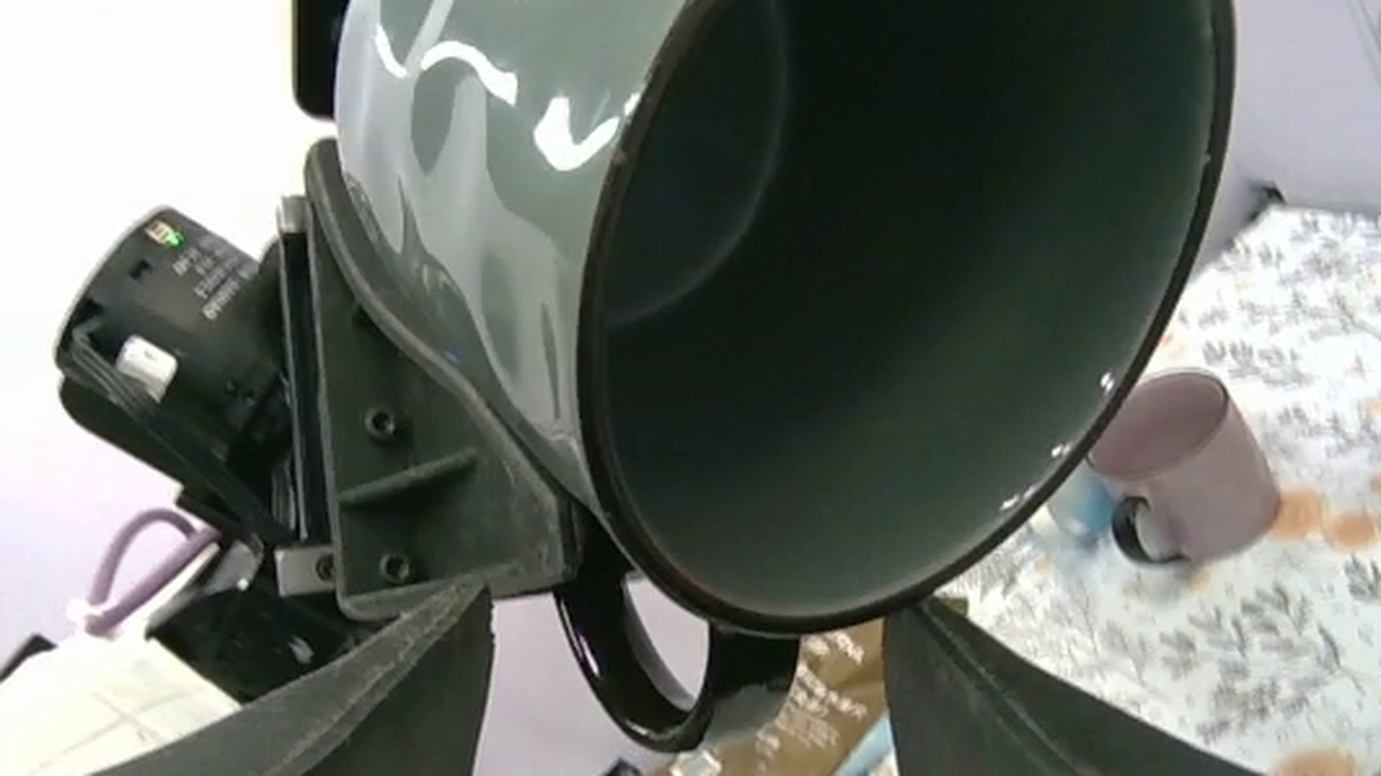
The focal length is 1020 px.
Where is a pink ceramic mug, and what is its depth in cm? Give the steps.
Location: (1177, 459)
Opposite edges: (1112, 492), (1257, 443)
Size in the image = sqrt((1257 - 1112)**2 + (492 - 443)**2) = 153 px
Physical size ~ 8.6 cm
Distance = focal length * physical size / size in the image = 1020 * 8.6 / 153 = 57.3 cm
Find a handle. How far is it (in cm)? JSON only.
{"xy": [748, 668], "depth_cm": 13.6}
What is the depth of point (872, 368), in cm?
14.8
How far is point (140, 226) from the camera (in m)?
0.271
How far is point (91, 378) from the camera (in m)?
0.273
